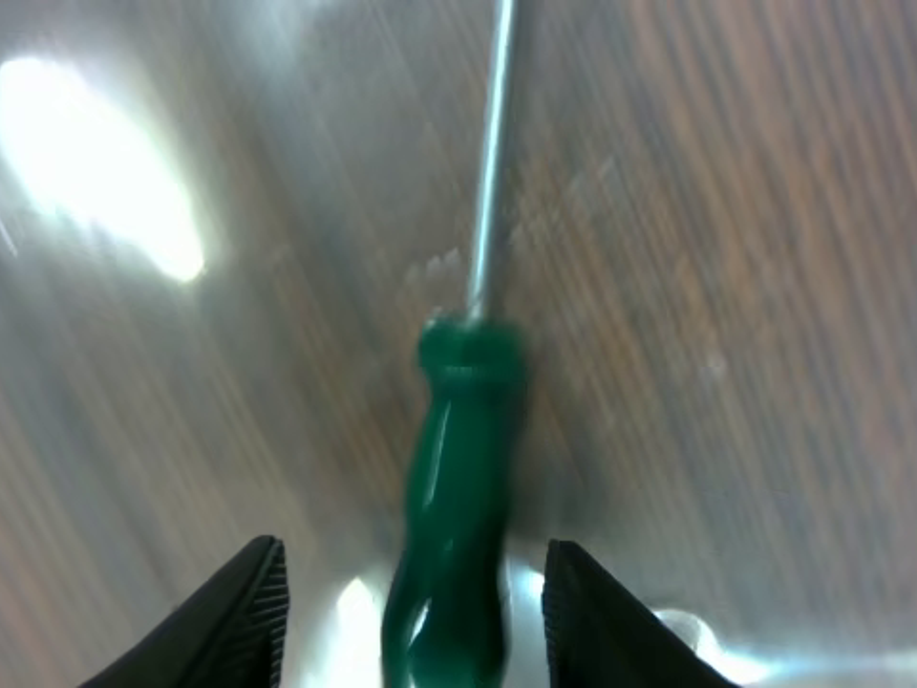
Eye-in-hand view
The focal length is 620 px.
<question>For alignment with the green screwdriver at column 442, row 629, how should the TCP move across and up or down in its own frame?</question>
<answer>right 0.004 meters; down 0.010 meters</answer>
